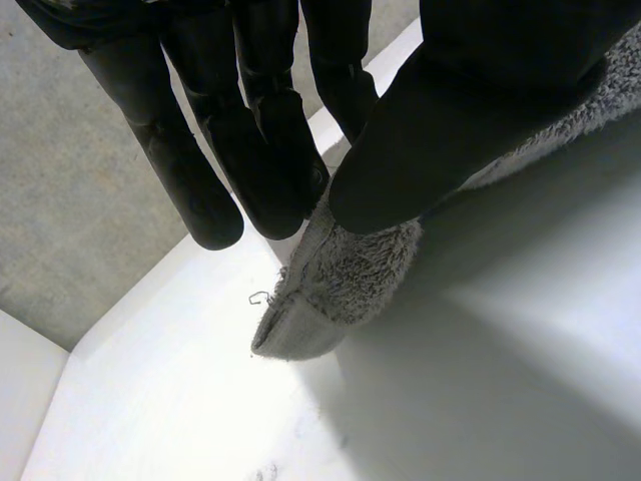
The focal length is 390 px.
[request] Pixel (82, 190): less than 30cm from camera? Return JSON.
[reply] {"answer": false}
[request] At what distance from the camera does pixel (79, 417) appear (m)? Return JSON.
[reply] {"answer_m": 0.409}
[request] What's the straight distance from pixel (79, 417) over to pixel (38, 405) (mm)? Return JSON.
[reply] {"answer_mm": 155}
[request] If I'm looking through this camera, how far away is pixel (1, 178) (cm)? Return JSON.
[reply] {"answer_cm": 58.0}
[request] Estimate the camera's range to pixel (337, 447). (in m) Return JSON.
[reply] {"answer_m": 0.169}
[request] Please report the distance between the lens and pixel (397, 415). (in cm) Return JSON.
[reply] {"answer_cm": 16.2}
